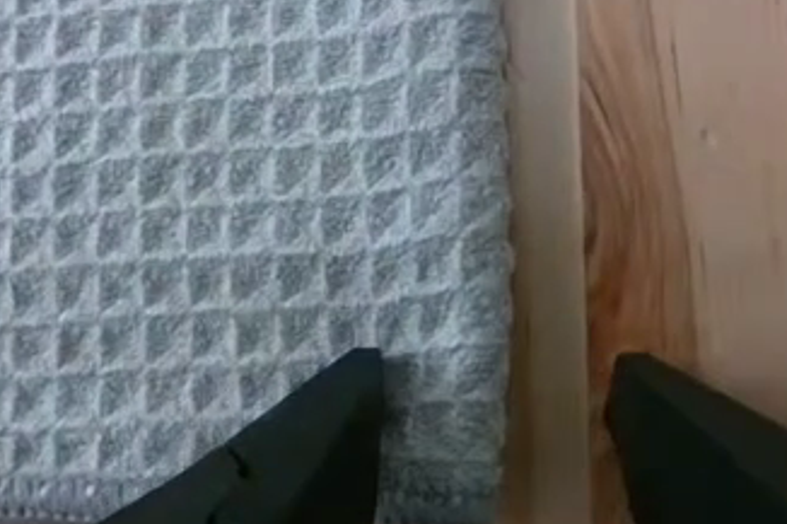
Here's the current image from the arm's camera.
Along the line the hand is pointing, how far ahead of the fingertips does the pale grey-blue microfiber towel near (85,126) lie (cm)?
About 1.8 centimetres
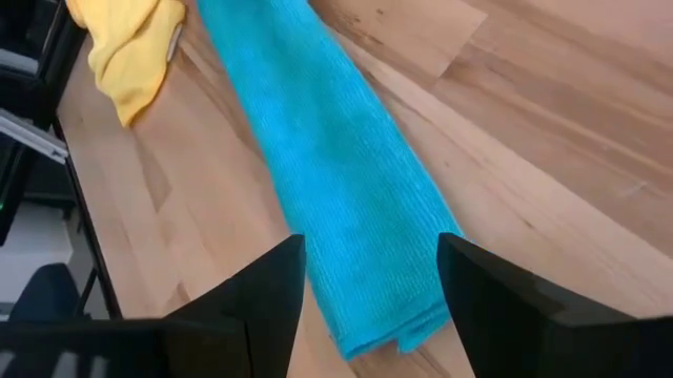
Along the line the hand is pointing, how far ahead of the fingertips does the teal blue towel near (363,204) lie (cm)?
About 6.5 centimetres
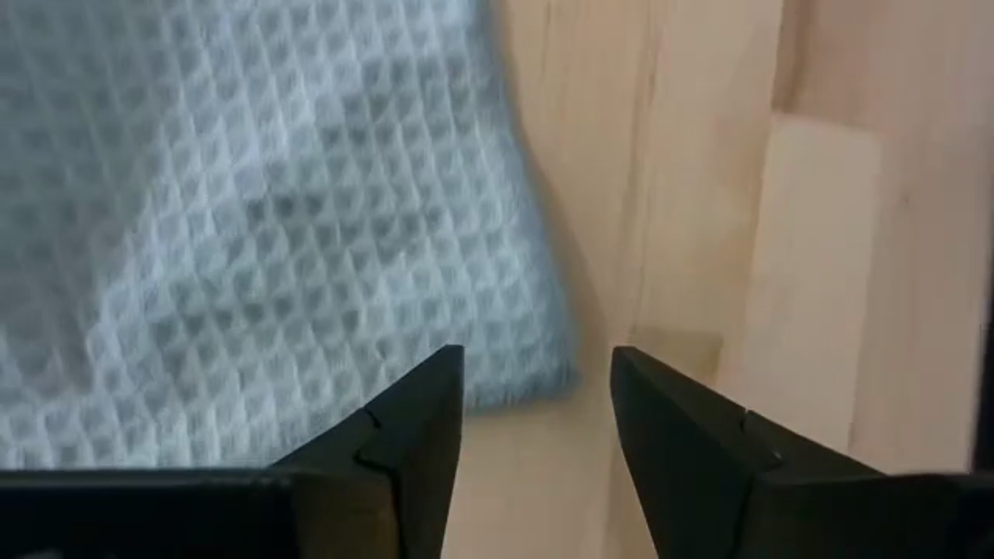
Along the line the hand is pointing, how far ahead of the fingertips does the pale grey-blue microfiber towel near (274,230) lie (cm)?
About 2.4 centimetres
